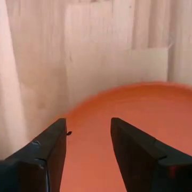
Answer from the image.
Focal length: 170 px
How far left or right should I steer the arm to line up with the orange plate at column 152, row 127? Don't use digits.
Six centimetres to the right.
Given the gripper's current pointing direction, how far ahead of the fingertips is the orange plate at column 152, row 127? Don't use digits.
Four centimetres.
